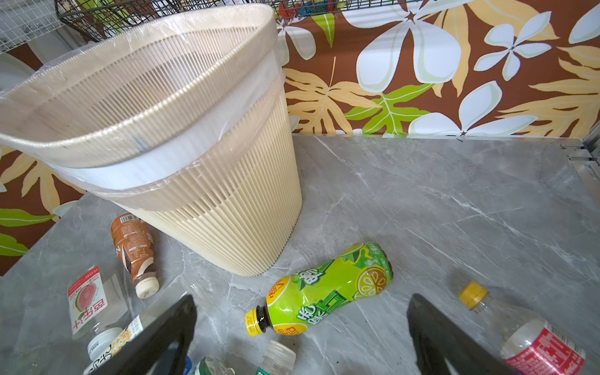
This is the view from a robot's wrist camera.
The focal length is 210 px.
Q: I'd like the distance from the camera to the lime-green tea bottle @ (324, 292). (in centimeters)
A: 27.2
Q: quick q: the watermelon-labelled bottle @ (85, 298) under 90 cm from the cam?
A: yes
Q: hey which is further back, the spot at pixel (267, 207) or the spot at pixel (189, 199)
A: spot at pixel (267, 207)
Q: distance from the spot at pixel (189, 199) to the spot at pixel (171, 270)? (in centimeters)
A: 30.2
